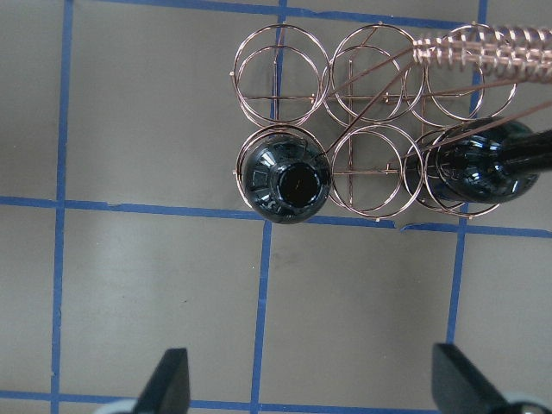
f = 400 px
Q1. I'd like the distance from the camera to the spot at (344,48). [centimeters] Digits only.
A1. 46.5

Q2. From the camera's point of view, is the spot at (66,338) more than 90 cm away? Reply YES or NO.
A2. NO

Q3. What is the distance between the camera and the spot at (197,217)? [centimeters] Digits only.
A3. 47.5

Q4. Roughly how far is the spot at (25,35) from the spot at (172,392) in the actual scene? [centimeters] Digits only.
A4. 48.5

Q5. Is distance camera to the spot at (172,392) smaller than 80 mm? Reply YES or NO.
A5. NO

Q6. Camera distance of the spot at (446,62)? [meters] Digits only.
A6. 0.157

